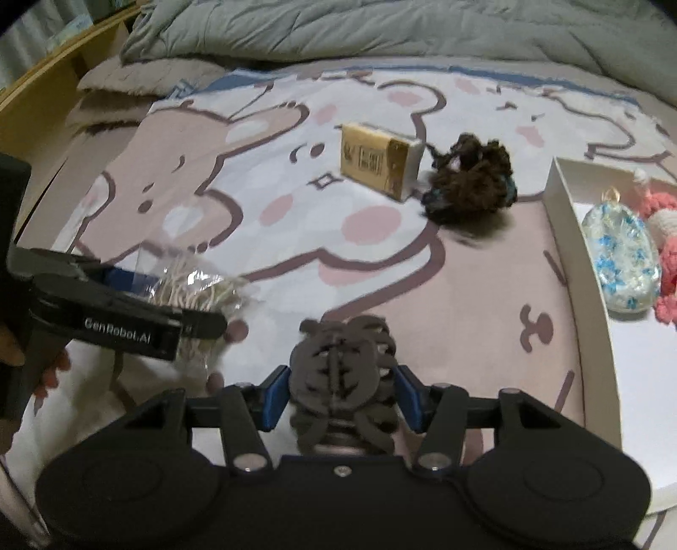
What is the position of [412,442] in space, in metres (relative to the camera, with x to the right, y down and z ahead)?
(0.038, 0.084, 0.162)

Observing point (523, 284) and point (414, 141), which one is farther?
point (414, 141)

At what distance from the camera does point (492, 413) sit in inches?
3.19

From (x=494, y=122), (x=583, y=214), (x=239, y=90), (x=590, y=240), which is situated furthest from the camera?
(x=239, y=90)

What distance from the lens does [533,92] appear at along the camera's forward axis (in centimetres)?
34.0

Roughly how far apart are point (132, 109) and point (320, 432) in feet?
2.582

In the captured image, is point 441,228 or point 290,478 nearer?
point 290,478

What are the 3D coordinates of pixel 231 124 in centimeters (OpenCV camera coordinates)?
(-17.2, -25.5, 40.3)

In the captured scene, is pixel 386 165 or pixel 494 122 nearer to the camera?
pixel 386 165

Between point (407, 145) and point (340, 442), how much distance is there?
0.697 feet

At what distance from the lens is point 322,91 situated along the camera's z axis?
384 mm

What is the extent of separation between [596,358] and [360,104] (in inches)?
14.94

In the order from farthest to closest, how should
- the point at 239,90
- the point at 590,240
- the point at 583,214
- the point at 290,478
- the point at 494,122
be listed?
the point at 239,90
the point at 494,122
the point at 583,214
the point at 590,240
the point at 290,478

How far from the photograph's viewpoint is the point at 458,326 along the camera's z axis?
0.649 feet

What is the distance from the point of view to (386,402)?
0.423 ft

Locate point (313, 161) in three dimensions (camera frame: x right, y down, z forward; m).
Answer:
(-0.034, -0.139, 0.311)

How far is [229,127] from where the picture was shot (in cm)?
40.0

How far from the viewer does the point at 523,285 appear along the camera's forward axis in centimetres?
20.6

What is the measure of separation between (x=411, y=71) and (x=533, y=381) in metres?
0.459

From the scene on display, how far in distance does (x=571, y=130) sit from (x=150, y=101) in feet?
2.565

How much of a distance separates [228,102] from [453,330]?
0.489 meters

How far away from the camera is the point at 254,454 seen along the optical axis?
0.189 feet

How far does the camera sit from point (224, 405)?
0.080 meters
